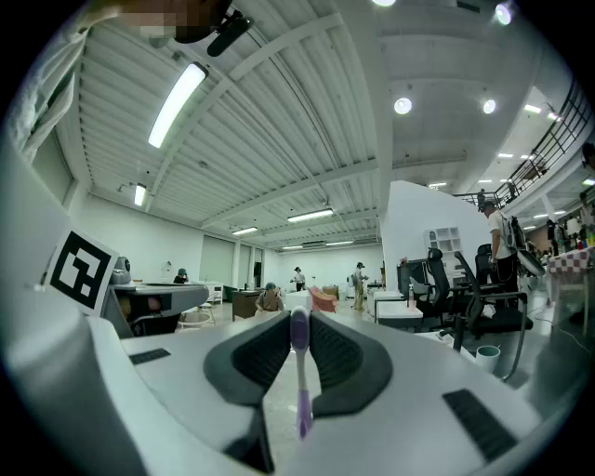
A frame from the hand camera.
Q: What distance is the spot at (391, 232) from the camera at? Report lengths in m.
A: About 3.004 metres.
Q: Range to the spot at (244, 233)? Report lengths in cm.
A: 506.8 centimetres, roughly.
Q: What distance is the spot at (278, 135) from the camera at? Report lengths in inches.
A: It's 60.9 inches away.
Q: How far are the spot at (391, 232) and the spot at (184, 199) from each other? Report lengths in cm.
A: Close to 518.6 centimetres.
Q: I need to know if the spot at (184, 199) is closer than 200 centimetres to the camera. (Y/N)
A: N.
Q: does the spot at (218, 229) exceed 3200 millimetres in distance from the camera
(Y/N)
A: Y.
